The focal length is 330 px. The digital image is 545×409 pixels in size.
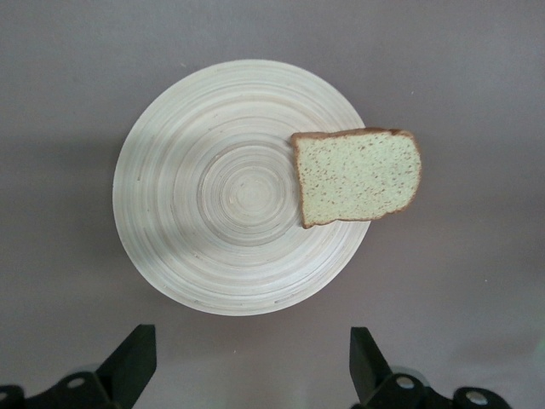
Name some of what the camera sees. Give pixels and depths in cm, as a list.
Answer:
- bread (358,174): 37.8 cm
- pale wooden plate (214,196): 38.5 cm

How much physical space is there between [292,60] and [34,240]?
1.126 feet

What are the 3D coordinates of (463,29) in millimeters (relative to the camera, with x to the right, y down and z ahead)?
(236, -224, 410)

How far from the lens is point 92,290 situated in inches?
15.34

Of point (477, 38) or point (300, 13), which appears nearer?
point (300, 13)

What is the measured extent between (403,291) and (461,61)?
346 mm

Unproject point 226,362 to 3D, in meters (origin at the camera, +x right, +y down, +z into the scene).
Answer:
(-0.071, 0.227, 0.482)

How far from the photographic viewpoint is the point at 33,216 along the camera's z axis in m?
0.344

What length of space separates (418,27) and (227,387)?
0.556 meters

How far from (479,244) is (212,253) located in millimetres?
441

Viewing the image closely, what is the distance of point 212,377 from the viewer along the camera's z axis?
1.586 ft

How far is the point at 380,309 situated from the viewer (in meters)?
0.534

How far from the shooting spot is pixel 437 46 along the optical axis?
0.408 metres

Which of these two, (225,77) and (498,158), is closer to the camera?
(225,77)

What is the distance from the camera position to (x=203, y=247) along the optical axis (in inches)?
15.64

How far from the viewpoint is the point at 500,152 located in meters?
0.491

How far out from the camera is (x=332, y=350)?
0.535m

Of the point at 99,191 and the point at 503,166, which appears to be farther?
the point at 503,166
